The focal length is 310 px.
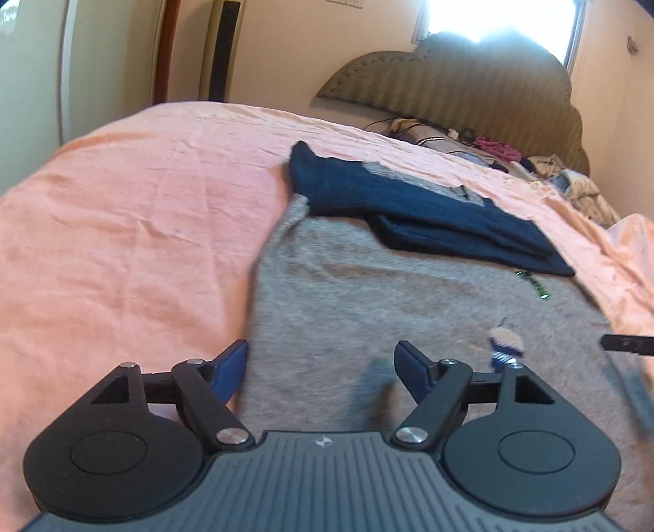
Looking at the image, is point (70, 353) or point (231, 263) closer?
point (70, 353)

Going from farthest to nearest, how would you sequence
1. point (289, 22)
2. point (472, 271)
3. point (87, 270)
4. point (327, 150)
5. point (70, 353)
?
point (289, 22) > point (327, 150) > point (472, 271) > point (87, 270) > point (70, 353)

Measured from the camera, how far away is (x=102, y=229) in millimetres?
192

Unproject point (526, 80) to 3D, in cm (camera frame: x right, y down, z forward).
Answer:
(114.7, -108.4, 117.6)

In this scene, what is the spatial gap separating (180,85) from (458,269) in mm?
1468

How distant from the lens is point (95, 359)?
0.118 m

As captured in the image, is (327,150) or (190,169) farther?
(327,150)

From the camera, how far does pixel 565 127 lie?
4.436 feet

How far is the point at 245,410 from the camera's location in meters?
0.122

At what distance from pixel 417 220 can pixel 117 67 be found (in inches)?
45.14

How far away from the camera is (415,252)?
264 mm

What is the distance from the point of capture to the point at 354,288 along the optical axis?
20.7 cm

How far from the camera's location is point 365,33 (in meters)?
1.068

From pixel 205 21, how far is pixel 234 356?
1.505 m

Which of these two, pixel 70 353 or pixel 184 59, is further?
pixel 184 59

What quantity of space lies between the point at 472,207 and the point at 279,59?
1186 millimetres

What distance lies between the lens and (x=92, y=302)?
0.142m

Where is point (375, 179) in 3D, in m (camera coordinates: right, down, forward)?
(0.067, -0.117, 0.369)

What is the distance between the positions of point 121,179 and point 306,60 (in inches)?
48.17

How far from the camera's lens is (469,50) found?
3.604 ft

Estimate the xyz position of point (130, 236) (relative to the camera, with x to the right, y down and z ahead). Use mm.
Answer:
(-142, -27, 193)

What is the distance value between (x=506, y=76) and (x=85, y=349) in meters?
1.888

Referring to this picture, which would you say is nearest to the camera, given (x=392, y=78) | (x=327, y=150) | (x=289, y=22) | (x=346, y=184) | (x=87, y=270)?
(x=87, y=270)
